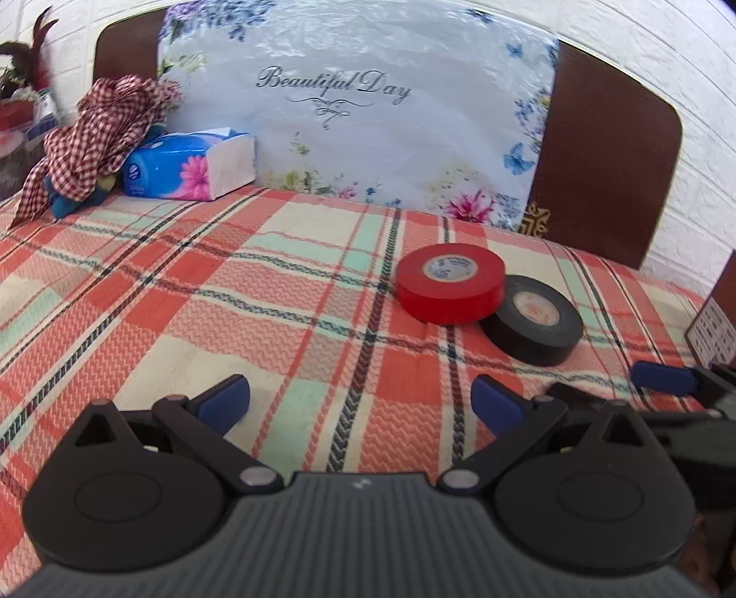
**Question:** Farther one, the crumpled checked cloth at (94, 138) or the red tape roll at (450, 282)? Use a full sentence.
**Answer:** Given the crumpled checked cloth at (94, 138) and the red tape roll at (450, 282), the farther one from the lens is the crumpled checked cloth.

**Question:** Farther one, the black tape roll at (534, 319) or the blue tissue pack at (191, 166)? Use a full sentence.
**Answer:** Given the black tape roll at (534, 319) and the blue tissue pack at (191, 166), the farther one from the lens is the blue tissue pack.

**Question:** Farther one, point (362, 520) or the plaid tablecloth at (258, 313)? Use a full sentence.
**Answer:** Given point (362, 520) and the plaid tablecloth at (258, 313), the farther one from the lens is the plaid tablecloth at (258, 313).

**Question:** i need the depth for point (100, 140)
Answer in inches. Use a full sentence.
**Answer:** The camera is separated from point (100, 140) by 9.7 in.

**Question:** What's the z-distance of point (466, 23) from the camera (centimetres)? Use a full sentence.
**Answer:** The camera sees point (466, 23) at a depth of 25.9 cm.

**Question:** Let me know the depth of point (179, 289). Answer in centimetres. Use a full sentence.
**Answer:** Point (179, 289) sits 19.7 cm from the camera.

